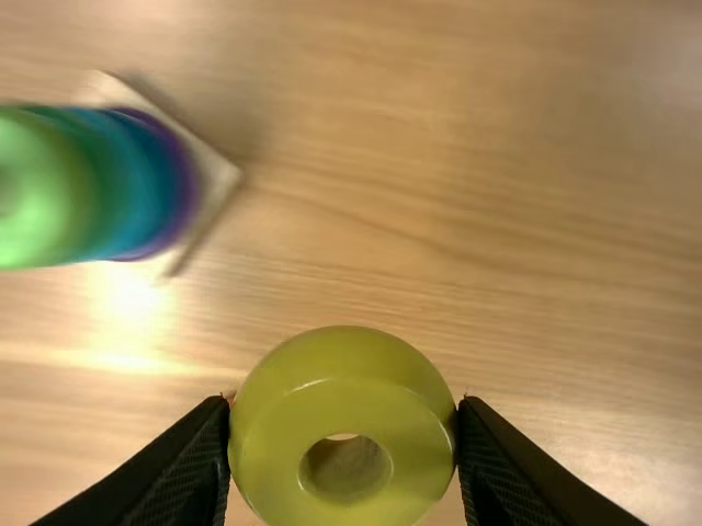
Along the camera's viewing axis, pixel (672, 307) is 0.27 m out.
The straight-line distance between pixel (511, 203) and pixel (222, 488) is 0.22 m.
Along the camera's viewing axis, pixel (276, 124) is 0.24 m out.
